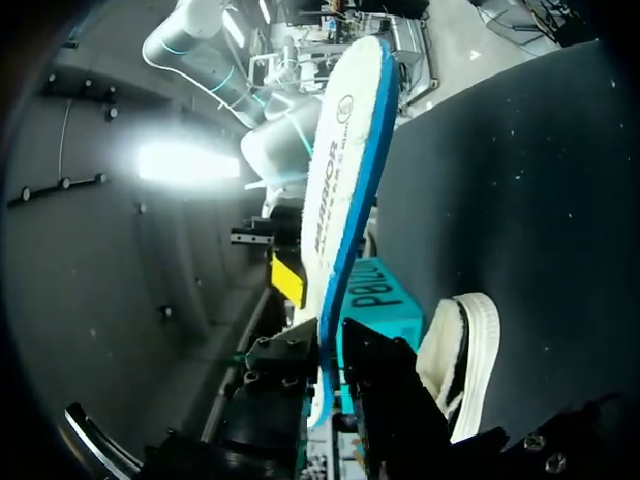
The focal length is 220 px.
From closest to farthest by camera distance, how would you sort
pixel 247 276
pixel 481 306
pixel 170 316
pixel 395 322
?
pixel 481 306 → pixel 395 322 → pixel 170 316 → pixel 247 276

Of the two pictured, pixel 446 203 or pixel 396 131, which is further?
pixel 396 131

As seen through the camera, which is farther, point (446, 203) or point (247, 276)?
point (247, 276)

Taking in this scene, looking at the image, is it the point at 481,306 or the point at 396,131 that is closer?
the point at 481,306

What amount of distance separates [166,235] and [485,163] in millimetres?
3311

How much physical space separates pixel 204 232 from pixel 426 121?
3849 mm

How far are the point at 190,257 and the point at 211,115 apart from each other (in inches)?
98.63

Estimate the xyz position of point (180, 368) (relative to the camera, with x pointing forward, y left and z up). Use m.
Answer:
(2.227, 2.010, -1.802)

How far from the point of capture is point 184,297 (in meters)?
2.82

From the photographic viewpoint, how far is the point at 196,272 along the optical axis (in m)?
3.19

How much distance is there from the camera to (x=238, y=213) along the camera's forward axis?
4.73 m

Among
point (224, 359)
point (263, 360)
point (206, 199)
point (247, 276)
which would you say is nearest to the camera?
point (263, 360)

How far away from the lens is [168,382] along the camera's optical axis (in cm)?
190.9

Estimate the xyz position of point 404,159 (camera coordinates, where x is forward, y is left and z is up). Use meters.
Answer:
(0.414, -0.177, 0.170)

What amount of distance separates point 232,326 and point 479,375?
157.60 inches

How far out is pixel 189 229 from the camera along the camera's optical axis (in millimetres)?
3043

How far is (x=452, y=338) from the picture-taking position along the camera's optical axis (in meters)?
0.17

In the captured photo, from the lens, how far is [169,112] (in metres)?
2.08

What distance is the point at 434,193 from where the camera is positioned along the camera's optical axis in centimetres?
30.1

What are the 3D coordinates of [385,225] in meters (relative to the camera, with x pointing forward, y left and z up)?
(0.618, -0.190, 0.044)

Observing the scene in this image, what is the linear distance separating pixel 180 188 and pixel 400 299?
3.41 metres

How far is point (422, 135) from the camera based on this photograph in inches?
12.36

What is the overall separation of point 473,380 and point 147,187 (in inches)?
125.36
